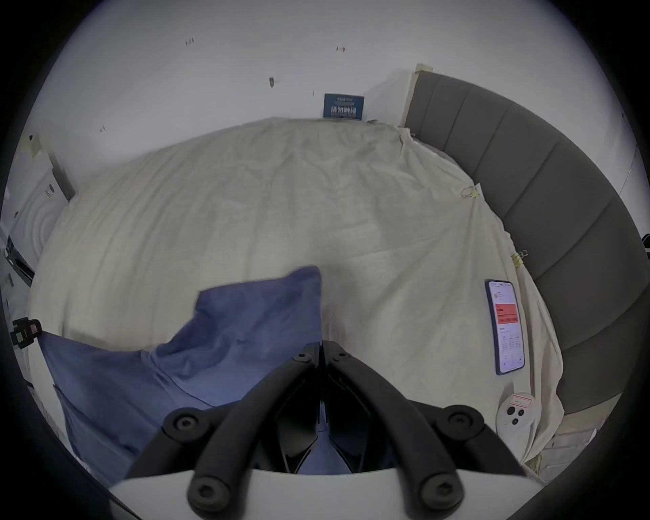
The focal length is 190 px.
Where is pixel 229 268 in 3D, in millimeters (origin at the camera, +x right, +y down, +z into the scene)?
(-137, 11, 254)

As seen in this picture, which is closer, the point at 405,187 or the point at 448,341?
the point at 448,341

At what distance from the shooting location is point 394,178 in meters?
0.387

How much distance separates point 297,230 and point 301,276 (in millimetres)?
84

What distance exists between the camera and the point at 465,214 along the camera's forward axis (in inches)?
13.03

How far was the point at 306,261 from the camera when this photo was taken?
266 millimetres

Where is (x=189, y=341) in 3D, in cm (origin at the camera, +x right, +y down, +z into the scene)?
(-16.9, 10.1, 18.8)

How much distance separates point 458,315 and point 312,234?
251 mm

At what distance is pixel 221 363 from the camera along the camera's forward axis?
0.593 ft

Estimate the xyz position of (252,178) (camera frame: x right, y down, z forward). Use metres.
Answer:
(-0.157, -0.176, 0.372)

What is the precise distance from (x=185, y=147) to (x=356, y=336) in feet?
2.702

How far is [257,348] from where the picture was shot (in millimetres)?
196

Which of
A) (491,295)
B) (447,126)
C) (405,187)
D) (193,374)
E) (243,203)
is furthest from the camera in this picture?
(447,126)

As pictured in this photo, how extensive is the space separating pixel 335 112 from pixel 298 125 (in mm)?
240

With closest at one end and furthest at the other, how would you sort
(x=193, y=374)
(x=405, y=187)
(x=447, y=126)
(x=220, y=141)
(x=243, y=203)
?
(x=193, y=374) → (x=243, y=203) → (x=405, y=187) → (x=447, y=126) → (x=220, y=141)

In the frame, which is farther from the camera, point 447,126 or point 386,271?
point 447,126

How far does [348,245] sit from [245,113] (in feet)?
2.616

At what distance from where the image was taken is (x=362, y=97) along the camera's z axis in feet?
2.085

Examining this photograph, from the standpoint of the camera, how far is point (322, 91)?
604 millimetres

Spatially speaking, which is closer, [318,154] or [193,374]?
[193,374]

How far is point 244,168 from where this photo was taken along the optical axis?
0.397 metres

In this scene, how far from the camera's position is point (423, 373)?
190 millimetres

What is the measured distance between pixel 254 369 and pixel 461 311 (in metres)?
0.286
